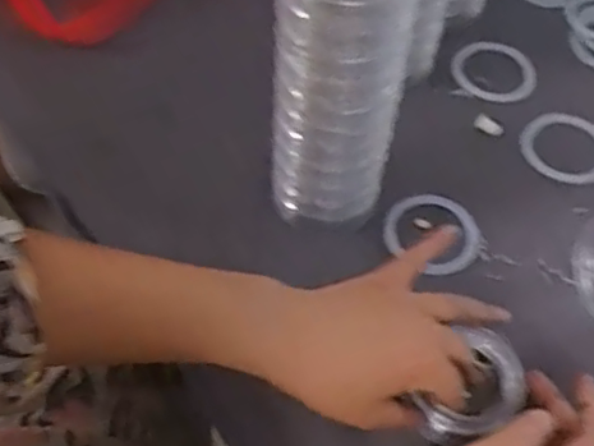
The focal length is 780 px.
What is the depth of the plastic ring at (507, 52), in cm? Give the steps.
Opposite edges: (451, 72), (536, 72)
True size ≈ 6.3 cm
Size in pixels = 536 - 451 = 85 px
Distance from the camera = focal length * true size / size in pixels = 780 * 6.3 / 85 = 57.8 cm
